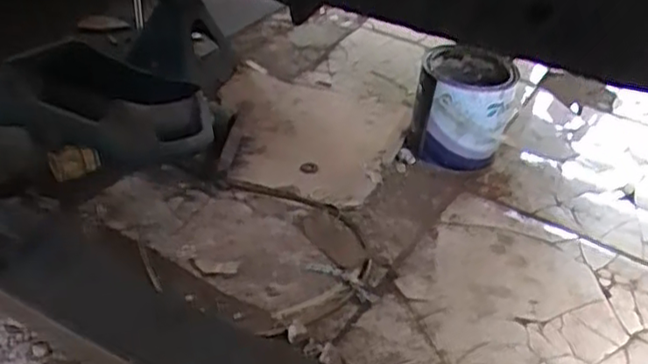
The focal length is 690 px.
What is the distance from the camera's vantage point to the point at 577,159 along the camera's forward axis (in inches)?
43.47

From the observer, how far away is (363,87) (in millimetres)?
1212

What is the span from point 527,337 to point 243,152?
1.560 ft

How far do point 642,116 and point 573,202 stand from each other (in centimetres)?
32.0

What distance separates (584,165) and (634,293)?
26.3 cm

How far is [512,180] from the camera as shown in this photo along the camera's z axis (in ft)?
3.552

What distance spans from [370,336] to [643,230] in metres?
0.460

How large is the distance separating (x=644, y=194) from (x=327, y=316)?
56.6cm

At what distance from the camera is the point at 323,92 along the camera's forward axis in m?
1.202

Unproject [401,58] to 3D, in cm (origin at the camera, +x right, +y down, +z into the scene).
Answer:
(13.8, -22.0, 121.9)

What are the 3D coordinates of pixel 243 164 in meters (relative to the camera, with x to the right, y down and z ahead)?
(-0.117, -0.025, 1.006)

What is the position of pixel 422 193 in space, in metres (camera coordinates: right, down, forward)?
(0.146, 0.018, 1.018)

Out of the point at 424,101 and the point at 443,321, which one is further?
the point at 424,101

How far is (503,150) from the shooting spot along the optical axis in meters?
1.116

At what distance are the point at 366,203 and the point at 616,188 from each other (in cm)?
40.2

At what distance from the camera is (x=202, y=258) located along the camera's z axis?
851 mm

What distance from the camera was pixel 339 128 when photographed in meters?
1.121

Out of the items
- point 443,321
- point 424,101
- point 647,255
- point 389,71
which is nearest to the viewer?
point 443,321

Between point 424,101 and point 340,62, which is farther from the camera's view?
point 340,62

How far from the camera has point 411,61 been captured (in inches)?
47.61

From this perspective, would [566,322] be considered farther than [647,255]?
No

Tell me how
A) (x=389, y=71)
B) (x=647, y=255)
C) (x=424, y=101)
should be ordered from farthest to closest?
(x=389, y=71) → (x=424, y=101) → (x=647, y=255)

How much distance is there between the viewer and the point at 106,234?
2.867 ft
